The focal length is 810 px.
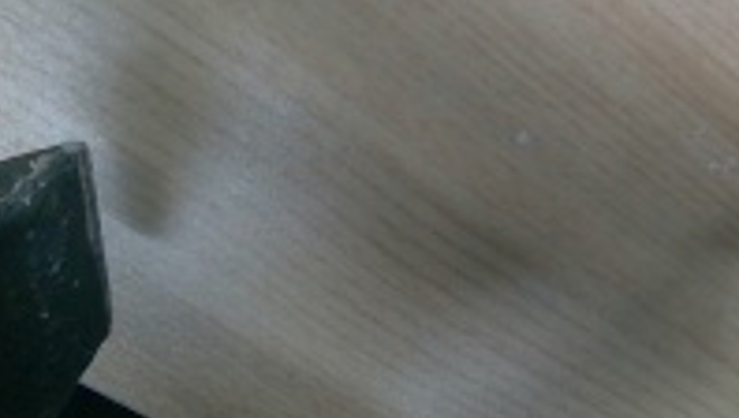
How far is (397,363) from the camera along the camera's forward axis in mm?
114

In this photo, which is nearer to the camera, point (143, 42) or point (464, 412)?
point (143, 42)

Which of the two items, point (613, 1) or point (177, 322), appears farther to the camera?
point (177, 322)

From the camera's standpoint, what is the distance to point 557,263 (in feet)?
0.349

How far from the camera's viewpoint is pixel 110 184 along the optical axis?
0.105 meters

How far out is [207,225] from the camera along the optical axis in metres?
0.106

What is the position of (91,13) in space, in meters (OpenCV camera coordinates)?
(-0.031, -0.023, 0.094)

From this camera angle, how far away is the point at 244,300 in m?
0.111

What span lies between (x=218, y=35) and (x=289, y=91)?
0.010m

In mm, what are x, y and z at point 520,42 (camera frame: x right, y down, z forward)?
(18, -20, 94)

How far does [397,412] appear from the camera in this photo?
0.118m

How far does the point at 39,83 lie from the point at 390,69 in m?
0.041

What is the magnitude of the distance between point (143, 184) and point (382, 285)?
0.108 ft

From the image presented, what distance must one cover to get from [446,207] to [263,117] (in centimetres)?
2.5

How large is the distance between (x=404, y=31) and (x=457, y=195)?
2.2 centimetres

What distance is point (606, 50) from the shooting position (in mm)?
93

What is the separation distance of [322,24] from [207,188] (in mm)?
26

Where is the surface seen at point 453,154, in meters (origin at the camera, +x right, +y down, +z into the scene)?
(0.011, -0.007, 0.100)

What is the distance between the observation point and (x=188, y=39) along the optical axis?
3.75 inches

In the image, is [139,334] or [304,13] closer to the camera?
[304,13]

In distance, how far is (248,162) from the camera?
102 mm
